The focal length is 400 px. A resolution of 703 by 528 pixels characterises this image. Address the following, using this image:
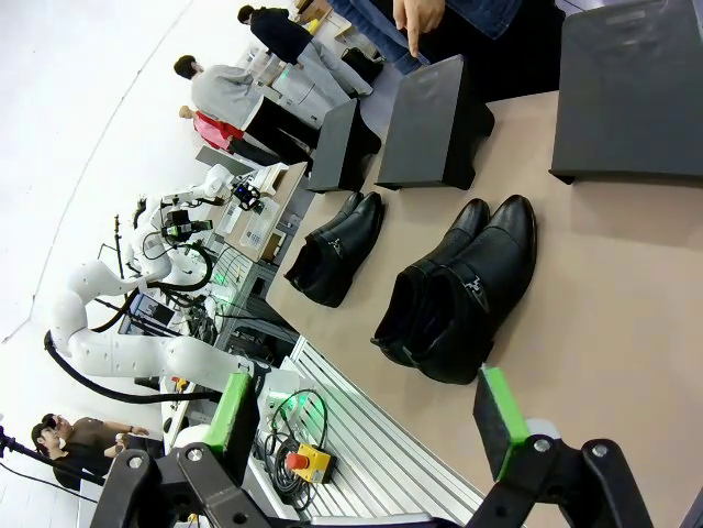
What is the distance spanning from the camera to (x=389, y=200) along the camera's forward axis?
85.3 centimetres

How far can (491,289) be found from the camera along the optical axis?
460mm

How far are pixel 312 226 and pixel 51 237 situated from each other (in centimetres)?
326.0

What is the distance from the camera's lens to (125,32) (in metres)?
2.855

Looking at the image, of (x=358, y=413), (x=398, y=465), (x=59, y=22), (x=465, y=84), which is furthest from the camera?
(x=59, y=22)

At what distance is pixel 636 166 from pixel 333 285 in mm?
605

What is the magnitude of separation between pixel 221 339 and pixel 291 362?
2.252 ft

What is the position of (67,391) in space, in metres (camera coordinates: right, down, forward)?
(-2.419, 1.012, 2.662)

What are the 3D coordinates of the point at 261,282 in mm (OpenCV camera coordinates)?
(-421, 48, 1824)

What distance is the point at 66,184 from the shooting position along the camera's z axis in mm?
2950

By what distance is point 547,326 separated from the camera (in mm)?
428

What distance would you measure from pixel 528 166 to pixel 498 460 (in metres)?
0.553

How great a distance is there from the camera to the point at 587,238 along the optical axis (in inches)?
16.81

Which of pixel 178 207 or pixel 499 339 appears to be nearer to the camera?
pixel 499 339

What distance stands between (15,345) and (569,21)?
4127 millimetres

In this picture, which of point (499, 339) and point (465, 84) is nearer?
point (499, 339)

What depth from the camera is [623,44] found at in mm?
344

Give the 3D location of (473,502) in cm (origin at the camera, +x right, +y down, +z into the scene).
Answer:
(18.7, 35.3, 52.1)

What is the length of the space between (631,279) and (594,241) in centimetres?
7.4

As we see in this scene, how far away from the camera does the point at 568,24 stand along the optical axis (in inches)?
16.45

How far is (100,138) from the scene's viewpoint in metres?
3.009

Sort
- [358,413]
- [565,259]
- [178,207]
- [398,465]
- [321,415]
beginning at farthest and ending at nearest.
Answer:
[178,207] → [321,415] → [358,413] → [398,465] → [565,259]

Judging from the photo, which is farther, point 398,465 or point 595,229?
point 398,465
